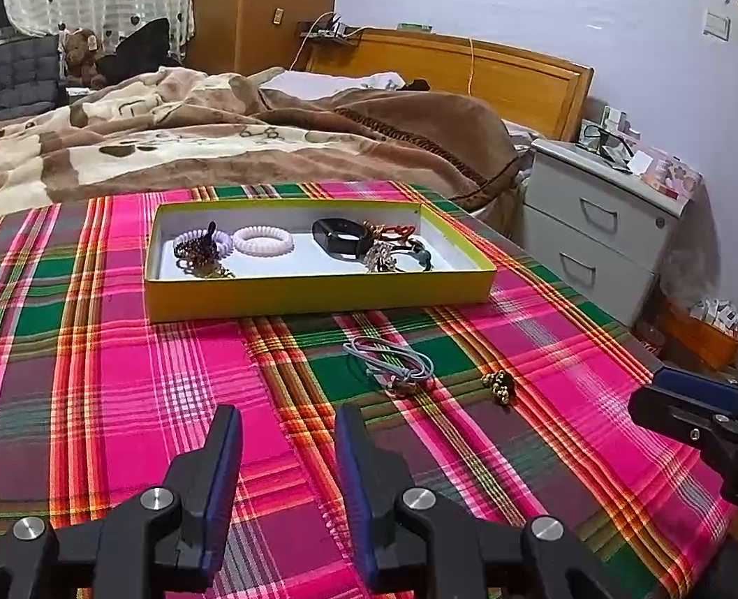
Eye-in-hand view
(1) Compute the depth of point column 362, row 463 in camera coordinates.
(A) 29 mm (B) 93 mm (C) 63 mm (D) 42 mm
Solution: B
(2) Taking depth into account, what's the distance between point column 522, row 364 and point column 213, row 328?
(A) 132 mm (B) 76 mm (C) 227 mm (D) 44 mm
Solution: C
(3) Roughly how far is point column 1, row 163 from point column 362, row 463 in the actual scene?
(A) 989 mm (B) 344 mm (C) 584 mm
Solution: A
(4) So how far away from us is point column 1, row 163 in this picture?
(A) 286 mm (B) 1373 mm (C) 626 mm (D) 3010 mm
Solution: C
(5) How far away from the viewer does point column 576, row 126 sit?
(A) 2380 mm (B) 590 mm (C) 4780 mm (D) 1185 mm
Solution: D
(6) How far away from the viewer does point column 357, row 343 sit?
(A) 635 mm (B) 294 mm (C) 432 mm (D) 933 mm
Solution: B
